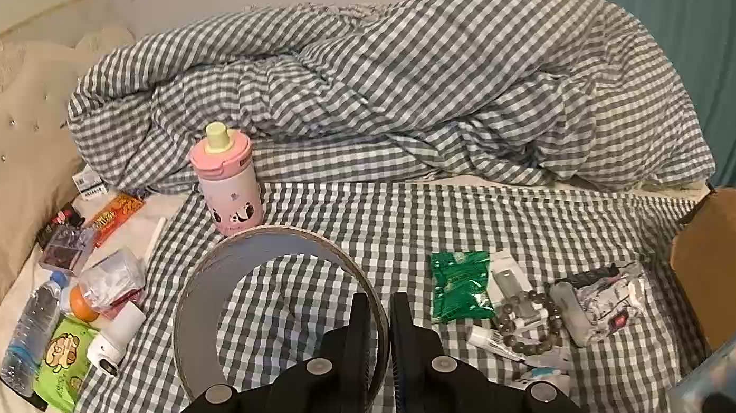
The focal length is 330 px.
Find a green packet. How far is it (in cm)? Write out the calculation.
Pixel: (460, 287)
Opposite edges: (433, 288), (487, 286)
Span in the image = √((487 - 433)² + (288 - 286)²) = 54 px
Actual span ≈ 6.1 cm
Depth = focal length × actual span / span in the image = 330 × 6.1 / 54 = 37.3 cm
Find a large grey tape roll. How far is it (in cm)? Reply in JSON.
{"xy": [278, 312], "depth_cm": 34.2}
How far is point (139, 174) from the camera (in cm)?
47.5
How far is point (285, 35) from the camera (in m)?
0.495
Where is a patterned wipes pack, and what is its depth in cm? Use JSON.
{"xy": [600, 302], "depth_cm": 28.0}
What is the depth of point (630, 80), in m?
0.387
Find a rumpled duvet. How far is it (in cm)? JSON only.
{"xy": [389, 97], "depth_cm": 43.2}
